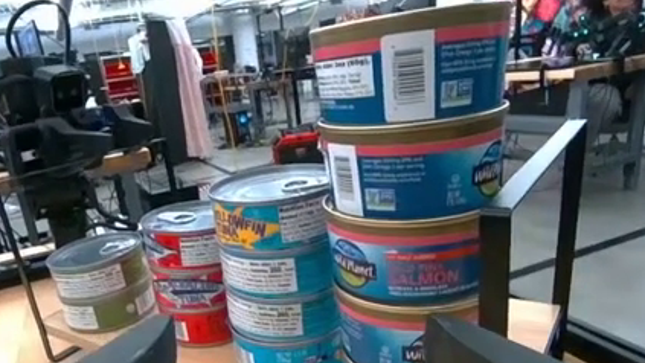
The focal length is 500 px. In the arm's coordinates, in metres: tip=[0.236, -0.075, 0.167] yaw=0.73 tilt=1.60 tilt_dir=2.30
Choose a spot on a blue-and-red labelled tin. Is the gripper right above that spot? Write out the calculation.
Blue-and-red labelled tin: at (409, 66)
Spot straight below the gripper: below the image
Error right in the image ≈ 0.059 m
Error up in the image ≈ 0.112 m
Image right, in the arm's axes = (cos(yaw), sin(yaw)) = (cos(0.73), sin(0.73)) = (0.745, 0.667)
Image up, in the arm's axes = (-sin(yaw), cos(yaw)) = (-0.667, 0.745)
Move = error right · image right + error up · image up = 0.059 · (0.745, 0.667) + 0.112 · (-0.667, 0.745) = (-0.031, 0.123) m
Target = tip + move = (0.236, -0.075) + (-0.031, 0.123) = (0.205, 0.048) m
Length of the move = √((-0.031)² + 0.123²) = 0.127 m
Lined up (within 0.02 m)? 0.127 ≥ 0.02, so no
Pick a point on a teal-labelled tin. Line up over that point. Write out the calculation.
Teal-labelled tin: at (263, 273)
Spot straight below the gripper: below the image
Error right in the image ≈ -0.013 m
Error up in the image ≈ 0.175 m
Image right, in the arm's axes = (cos(yaw), sin(yaw)) = (cos(0.73), sin(0.73)) = (0.745, 0.667)
Image up, in the arm's axes = (-sin(yaw), cos(yaw)) = (-0.667, 0.745)
Move = error right · image right + error up · image up = -0.013 · (0.745, 0.667) + 0.175 · (-0.667, 0.745) = (-0.126, 0.122) m
Target = tip + move = (0.236, -0.075) + (-0.126, 0.122) = (0.110, 0.047) m
Length of the move = √((-0.126)² + 0.122²) = 0.175 m
Lined up before moving (within 0.02 m)? 0.175 ≥ 0.02, so no
